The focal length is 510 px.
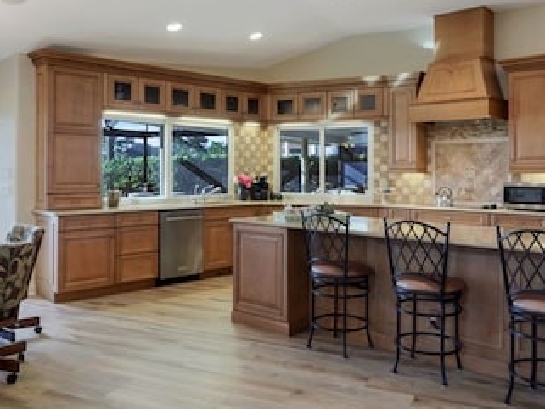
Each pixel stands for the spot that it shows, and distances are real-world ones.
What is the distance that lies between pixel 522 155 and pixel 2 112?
571 centimetres

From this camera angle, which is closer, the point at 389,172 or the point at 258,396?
the point at 258,396

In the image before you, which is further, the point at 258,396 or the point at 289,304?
the point at 289,304

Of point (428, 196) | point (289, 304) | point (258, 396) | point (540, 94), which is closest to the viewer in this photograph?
point (258, 396)

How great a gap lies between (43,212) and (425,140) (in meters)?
4.57

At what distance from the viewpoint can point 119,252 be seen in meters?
5.80

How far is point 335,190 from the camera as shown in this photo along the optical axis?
23.6ft

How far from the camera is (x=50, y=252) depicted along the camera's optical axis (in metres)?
5.45

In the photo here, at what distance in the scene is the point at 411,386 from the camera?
330 centimetres

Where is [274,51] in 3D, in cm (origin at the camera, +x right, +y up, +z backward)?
(3, 214, -701)

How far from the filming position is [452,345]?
3.64 metres

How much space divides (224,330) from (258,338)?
1.21ft

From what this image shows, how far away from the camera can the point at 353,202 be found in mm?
6854

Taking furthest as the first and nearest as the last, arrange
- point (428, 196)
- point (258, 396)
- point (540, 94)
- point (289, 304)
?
point (428, 196) → point (540, 94) → point (289, 304) → point (258, 396)

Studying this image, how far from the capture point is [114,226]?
5752 millimetres

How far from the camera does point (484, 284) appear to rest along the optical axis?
11.5 feet

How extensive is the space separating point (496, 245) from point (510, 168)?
270 centimetres

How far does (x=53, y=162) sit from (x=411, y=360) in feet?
13.5

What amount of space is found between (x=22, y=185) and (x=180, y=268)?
2019 millimetres

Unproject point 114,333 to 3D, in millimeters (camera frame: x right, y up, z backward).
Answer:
(-1329, -1078, -4369)

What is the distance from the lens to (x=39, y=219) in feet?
18.4

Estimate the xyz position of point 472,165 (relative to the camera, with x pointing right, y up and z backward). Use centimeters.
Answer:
(241, 48, -612)

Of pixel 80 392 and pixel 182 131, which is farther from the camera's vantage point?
pixel 182 131
